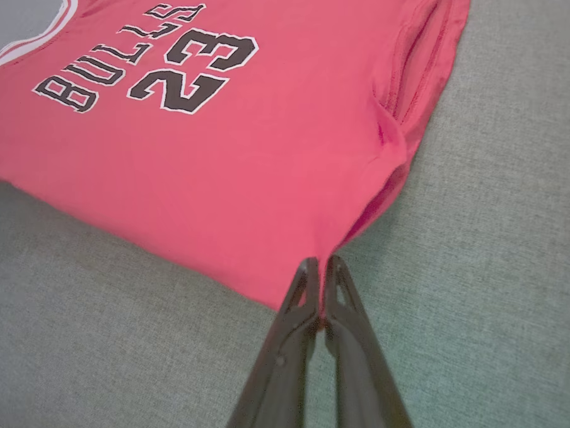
### So how far away from us is point (11,161) in this picture? Tell me briefly.
In camera coordinates, point (11,161) has a depth of 9.3 inches.

### What depth does the camera see point (55,48) at? Tell me briefly.
The depth at point (55,48) is 12.5 inches.

### Tell me the distance between the camera and point (485,290). Tell me briefly.
Point (485,290) lies at roughly 5.6 inches from the camera.

### Point (70,93) is how far from the camera? Use a full sentence.
From the viewpoint of this photo, point (70,93) is 10.7 inches away.

